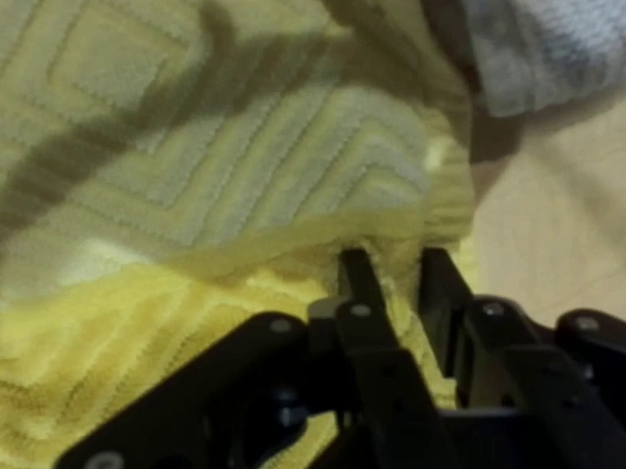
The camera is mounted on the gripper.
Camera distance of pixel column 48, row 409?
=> 15.2 centimeters.
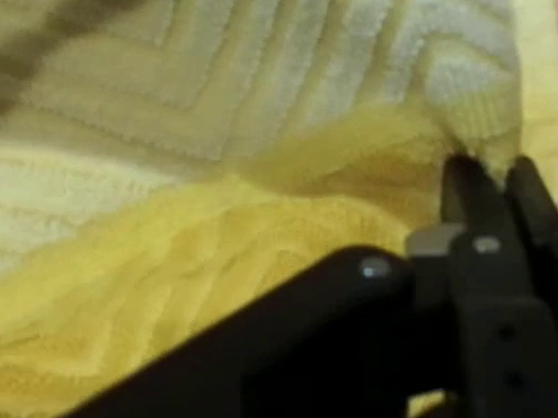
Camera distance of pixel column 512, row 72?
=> 16.0 centimeters.
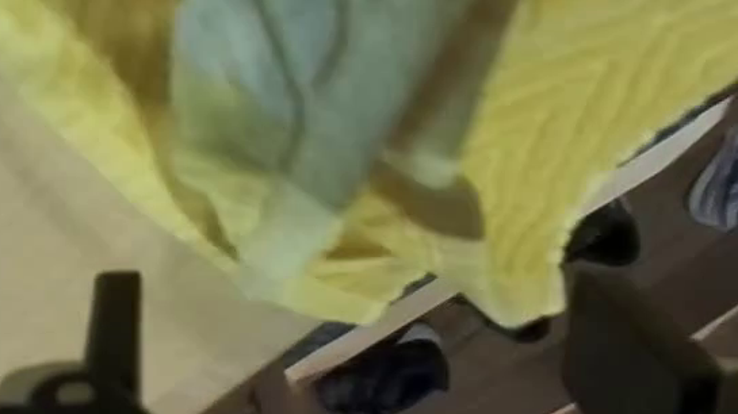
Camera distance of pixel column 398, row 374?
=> 81.2 centimeters.
